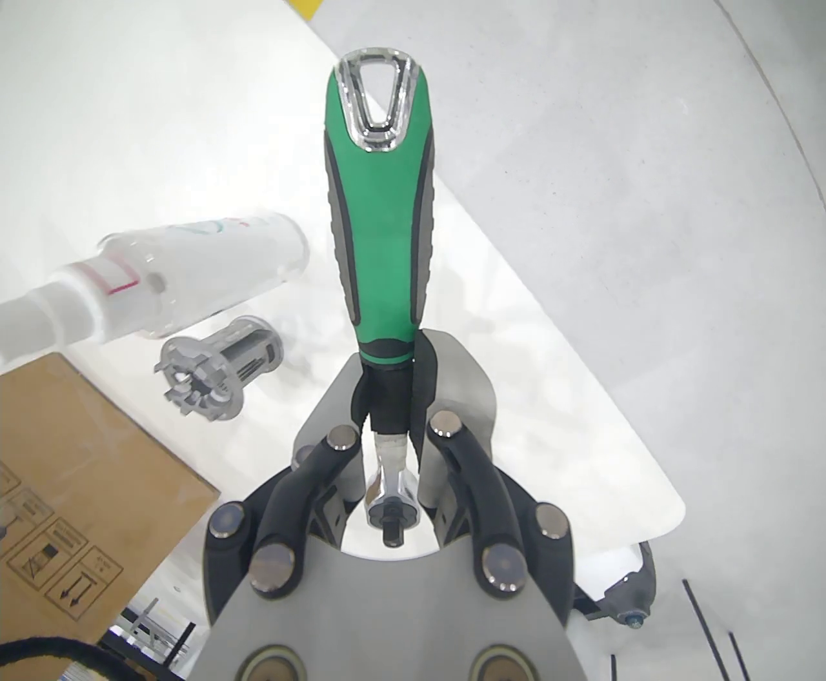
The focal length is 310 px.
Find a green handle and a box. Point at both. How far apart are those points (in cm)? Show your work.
Green handle: pixel (379, 166), depth ≈ 7.4 cm
Box: pixel (95, 502), depth ≈ 26.4 cm
Gap across the image ≈ 32.4 cm
Depth gap = 26.4 − 7.4 = 19.0 cm
Straight-line distance = √(gap across the image² + depth gap²) = √(32.4² + 19.0²) = 37.6 cm
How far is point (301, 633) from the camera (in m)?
0.049
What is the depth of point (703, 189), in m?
0.478
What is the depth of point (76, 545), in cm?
23.8
